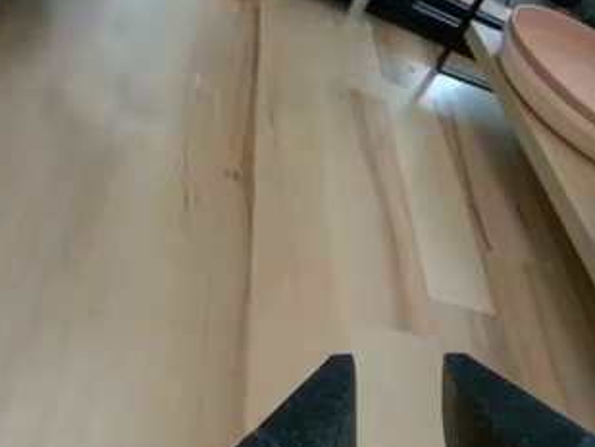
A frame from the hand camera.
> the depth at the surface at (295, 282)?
28.4 cm
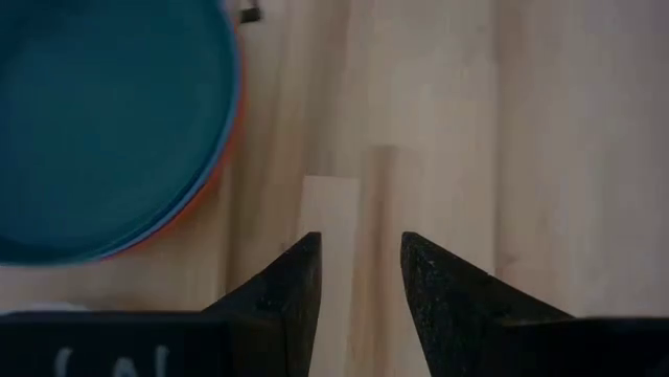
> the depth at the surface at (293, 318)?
6.3 cm
